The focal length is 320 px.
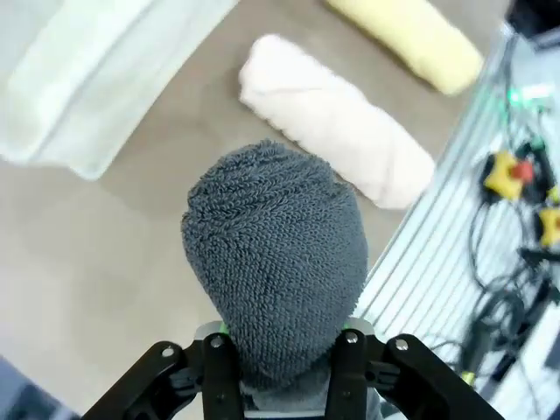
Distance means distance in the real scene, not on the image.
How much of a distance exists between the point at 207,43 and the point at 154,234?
21.8cm

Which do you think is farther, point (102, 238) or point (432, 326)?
point (432, 326)

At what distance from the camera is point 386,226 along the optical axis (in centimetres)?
35.6

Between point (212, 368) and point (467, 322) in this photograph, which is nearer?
point (212, 368)

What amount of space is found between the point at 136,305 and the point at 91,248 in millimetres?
81

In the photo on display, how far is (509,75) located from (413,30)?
471 millimetres

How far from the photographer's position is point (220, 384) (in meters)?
0.082

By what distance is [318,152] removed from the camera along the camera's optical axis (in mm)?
297

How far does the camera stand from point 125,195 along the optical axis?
0.309 m

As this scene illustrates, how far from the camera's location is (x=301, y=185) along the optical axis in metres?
0.102

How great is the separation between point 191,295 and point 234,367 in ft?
0.824

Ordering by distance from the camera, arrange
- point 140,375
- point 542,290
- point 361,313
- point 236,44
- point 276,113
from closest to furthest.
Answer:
point 140,375, point 276,113, point 236,44, point 361,313, point 542,290

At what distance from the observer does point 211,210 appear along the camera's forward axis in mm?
101

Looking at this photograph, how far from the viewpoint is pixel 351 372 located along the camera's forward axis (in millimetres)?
84

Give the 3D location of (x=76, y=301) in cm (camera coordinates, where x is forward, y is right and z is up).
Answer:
(30.5, -23.5, -9.9)

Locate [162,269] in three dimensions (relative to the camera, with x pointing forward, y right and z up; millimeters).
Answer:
(320, -125, -57)

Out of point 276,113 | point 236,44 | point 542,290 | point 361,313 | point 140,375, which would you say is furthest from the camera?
point 542,290

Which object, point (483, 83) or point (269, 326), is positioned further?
point (483, 83)

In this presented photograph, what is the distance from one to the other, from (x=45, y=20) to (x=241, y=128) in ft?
1.011

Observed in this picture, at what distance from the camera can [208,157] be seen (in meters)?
0.321

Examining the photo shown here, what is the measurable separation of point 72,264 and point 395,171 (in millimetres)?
356

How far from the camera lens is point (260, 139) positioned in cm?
32.8

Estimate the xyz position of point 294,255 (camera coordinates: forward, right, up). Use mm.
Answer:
(94, 4, -12)
